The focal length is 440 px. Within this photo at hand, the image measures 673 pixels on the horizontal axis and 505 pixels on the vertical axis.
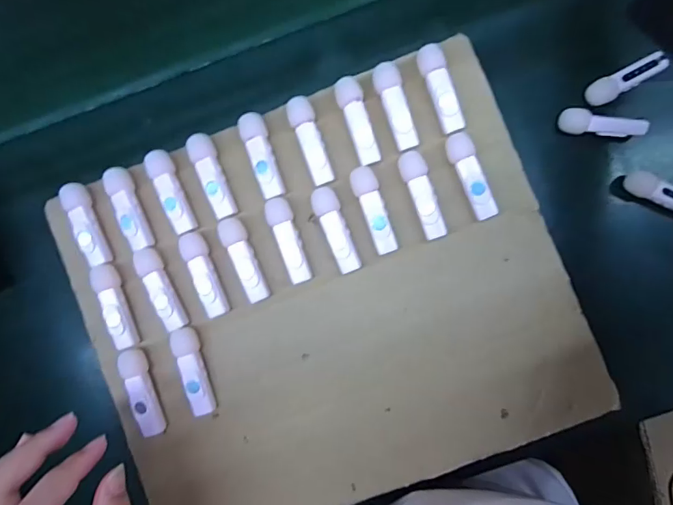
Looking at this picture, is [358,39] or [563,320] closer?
[563,320]

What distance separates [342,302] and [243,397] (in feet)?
0.341

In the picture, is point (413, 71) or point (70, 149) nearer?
point (413, 71)

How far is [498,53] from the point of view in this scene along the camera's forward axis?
395 mm

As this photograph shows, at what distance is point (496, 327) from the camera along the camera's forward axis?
0.327 metres

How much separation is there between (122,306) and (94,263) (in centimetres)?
3.8

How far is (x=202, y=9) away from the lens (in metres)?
0.418

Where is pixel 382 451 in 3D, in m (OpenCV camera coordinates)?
(0.034, 0.146, 0.322)

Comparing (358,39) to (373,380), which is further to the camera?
(358,39)

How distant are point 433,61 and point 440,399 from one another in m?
0.246

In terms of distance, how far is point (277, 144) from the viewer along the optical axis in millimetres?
334

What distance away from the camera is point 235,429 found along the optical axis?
330 mm

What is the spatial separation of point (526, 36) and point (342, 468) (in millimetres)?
392

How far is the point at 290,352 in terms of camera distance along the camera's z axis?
331mm

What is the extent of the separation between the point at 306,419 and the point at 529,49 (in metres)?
0.367

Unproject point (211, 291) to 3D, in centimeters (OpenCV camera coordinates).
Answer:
(-9.2, 2.9, 32.3)

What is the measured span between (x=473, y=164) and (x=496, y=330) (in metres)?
0.124

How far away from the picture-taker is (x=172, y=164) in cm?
33.4

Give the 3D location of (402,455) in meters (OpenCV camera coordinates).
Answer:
(0.048, 0.149, 0.321)

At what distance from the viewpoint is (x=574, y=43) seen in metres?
0.380

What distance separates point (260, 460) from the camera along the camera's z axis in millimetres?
328
